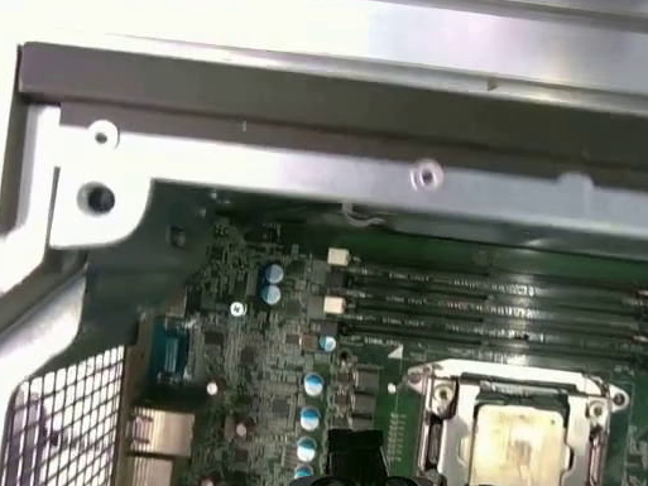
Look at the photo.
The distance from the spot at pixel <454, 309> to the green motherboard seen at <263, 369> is 89 millimeters.
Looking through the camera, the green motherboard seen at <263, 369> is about 222 millimeters away.
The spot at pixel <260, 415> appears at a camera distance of 221 millimeters.
